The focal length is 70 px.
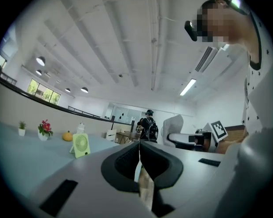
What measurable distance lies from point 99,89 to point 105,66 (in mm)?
2339

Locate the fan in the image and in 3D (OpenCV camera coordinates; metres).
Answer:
[80,145], at (-0.370, 0.241, 0.331)

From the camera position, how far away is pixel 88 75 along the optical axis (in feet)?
12.39

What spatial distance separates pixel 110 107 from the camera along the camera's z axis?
552.9cm

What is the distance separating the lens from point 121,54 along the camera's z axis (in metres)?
2.28

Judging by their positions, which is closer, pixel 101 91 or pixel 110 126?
pixel 110 126

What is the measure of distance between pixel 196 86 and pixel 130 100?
3.81 metres

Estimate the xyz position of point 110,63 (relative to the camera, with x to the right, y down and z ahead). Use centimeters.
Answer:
(-139.0, -239.1, 294.1)

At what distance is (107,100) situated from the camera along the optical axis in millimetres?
4541

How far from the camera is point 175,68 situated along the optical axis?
2.20 meters

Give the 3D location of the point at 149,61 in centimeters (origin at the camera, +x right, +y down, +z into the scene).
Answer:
(53.4, -196.3, 235.9)

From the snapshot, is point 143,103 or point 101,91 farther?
point 101,91

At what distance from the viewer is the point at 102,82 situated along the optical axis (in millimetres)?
4664

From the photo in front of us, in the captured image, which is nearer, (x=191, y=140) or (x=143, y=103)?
(x=191, y=140)

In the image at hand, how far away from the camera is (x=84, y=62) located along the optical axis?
274.4 cm

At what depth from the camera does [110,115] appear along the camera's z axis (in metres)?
5.45

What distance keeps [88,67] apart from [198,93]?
647.6 cm

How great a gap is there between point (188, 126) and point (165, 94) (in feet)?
7.78
